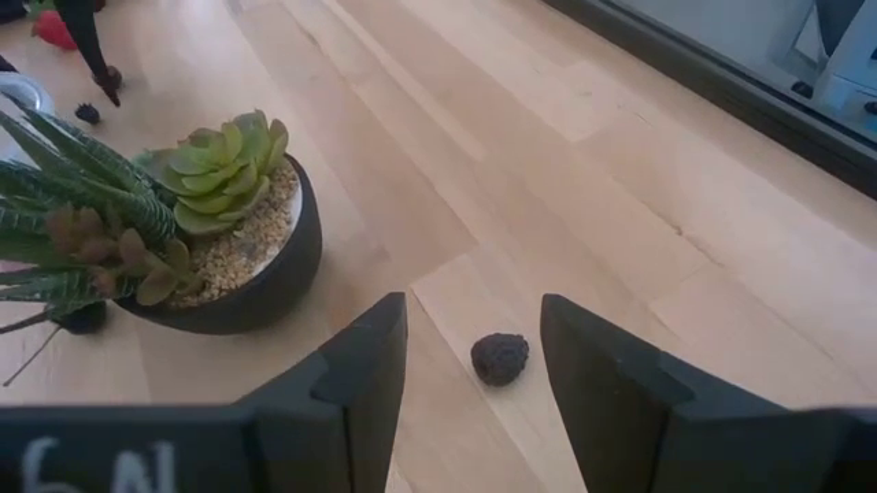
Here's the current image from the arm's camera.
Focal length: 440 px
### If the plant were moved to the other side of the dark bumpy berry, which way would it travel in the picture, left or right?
Right

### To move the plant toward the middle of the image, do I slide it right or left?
Right

